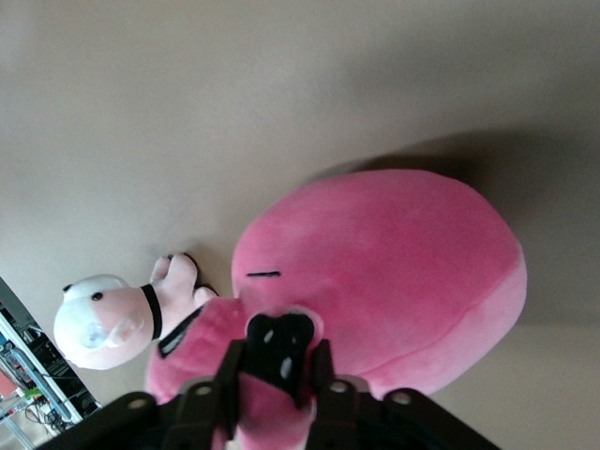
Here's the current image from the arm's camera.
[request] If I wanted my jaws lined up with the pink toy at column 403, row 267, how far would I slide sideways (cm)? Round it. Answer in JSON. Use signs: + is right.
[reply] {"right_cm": 6}
